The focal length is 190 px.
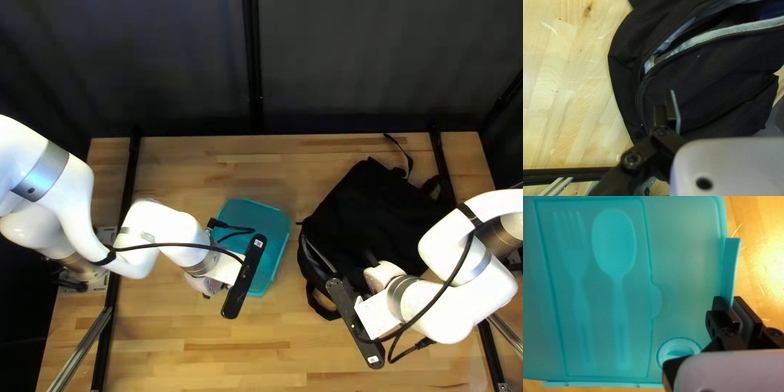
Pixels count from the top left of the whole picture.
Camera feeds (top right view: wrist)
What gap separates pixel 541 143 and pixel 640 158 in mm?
295

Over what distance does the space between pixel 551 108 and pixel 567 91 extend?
39 millimetres

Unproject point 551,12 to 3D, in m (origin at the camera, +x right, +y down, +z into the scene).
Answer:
(-0.123, -0.103, 0.224)

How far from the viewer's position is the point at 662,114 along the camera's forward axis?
0.452 ft

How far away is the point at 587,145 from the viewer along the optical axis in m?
0.370

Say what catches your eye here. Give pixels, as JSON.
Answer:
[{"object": "open zip", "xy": [696, 45]}]

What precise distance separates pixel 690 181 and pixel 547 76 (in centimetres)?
26.0

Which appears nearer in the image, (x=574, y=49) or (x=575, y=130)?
(x=574, y=49)

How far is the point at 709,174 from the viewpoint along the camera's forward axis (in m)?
0.073

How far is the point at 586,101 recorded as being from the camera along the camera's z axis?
31.3cm

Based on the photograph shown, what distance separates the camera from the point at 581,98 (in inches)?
12.09

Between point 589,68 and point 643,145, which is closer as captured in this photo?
point 643,145

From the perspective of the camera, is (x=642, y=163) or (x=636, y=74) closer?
(x=642, y=163)

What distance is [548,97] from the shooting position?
28.2cm

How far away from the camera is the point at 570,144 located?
0.352 meters

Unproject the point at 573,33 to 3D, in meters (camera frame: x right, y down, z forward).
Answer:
(-0.106, -0.085, 0.247)

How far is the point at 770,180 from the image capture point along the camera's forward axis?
0.066 meters

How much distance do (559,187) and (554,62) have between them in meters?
0.240
